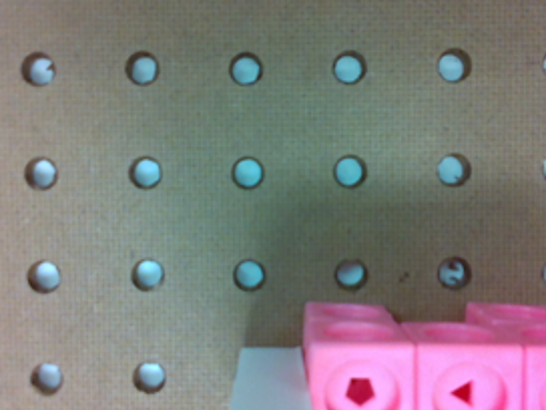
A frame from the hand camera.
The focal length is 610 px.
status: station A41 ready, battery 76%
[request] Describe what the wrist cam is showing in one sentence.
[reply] Pink plastic blocks with shape cutouts sit at the bottom right, next to a pale grey piece, against a tan board with rows of round holes.
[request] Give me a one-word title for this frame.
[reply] Pegboard
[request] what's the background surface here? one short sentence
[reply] It's a tan board with a grid of round holes, like pegboard.
[request] So how far away from us is the pink block at pixel (458, 384) in this picture? [inches] A rough figure will do. Number only.
[reply] 5
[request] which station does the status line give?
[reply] Station A41
